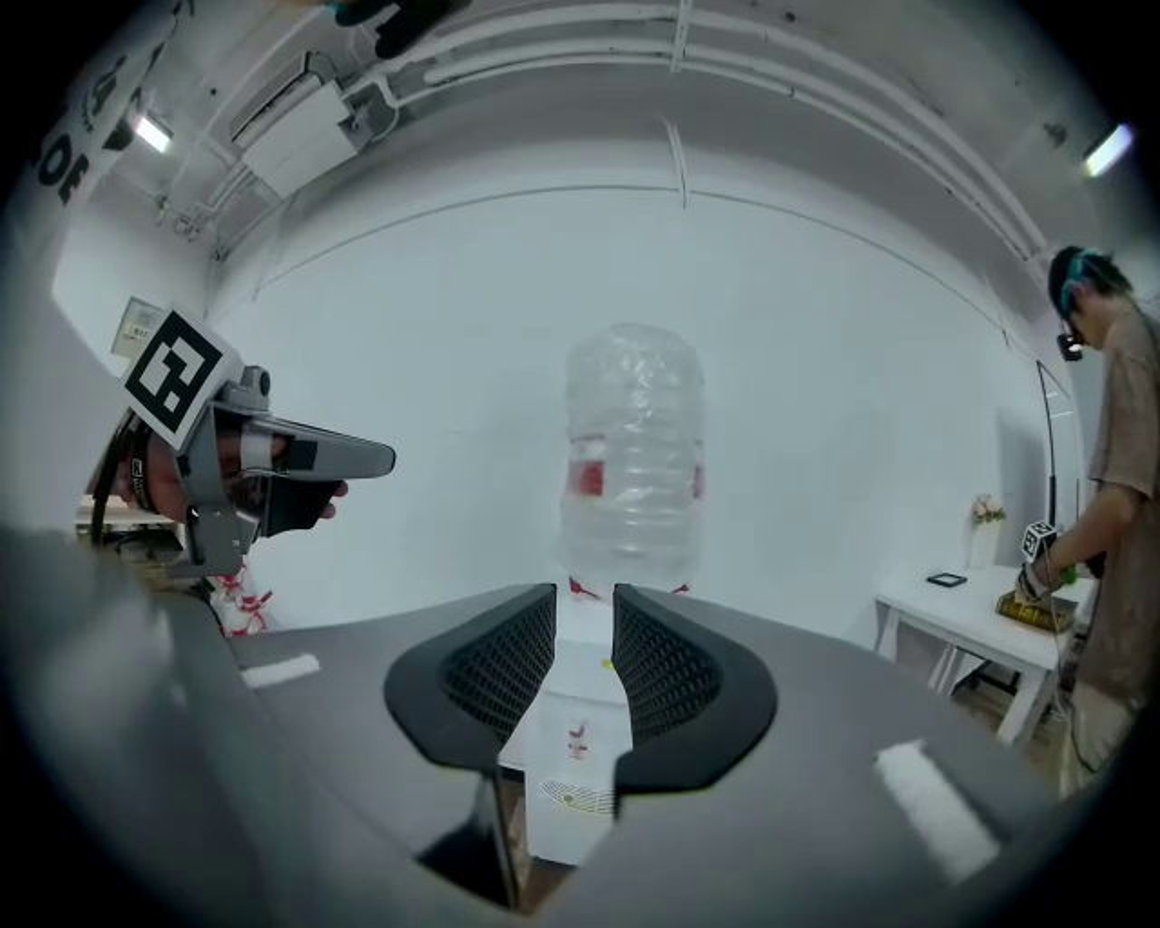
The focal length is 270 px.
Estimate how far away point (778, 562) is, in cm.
58.9
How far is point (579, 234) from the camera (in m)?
0.74
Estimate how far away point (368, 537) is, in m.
0.71
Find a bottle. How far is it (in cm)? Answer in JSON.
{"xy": [629, 513], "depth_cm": 39.9}
